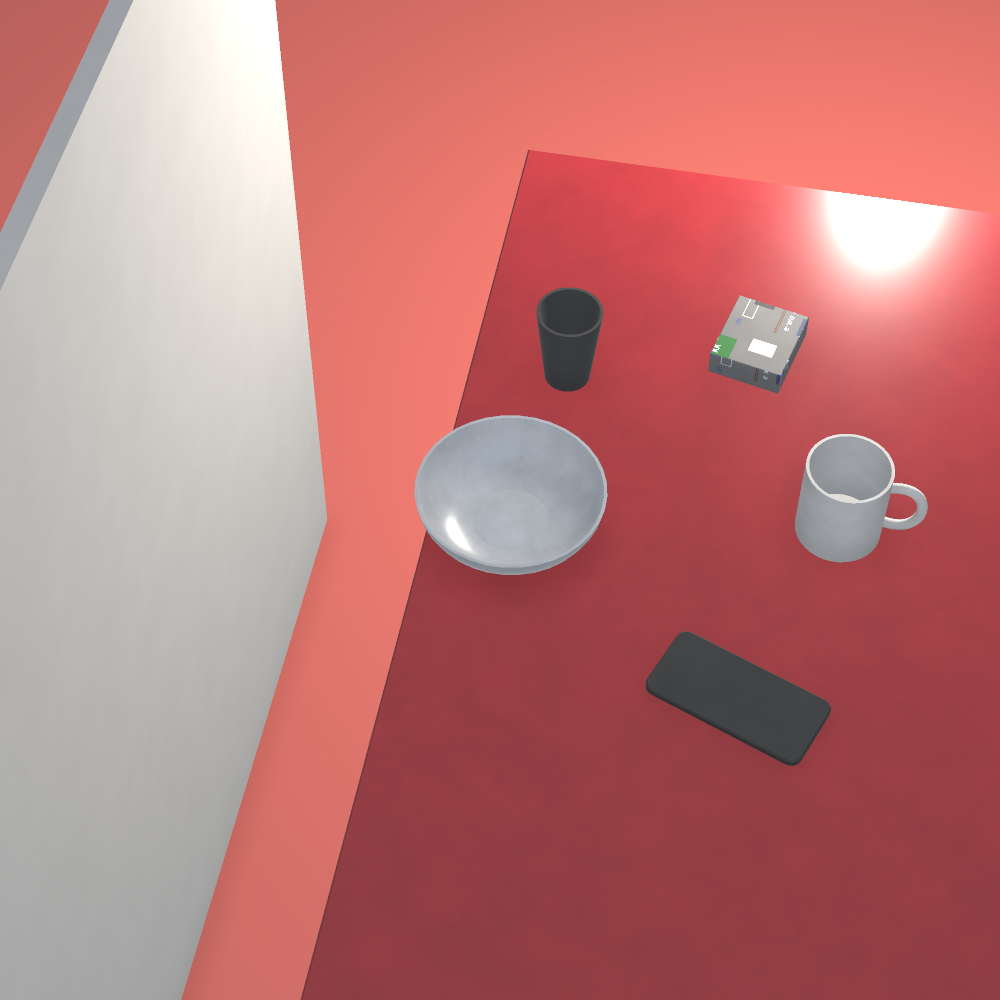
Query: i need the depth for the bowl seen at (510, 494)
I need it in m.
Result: 2.06 m
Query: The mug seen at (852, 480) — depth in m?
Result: 2.04 m
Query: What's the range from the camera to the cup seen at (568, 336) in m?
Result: 2.07 m
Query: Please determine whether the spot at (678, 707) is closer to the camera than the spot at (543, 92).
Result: yes
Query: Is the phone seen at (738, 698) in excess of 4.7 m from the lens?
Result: no
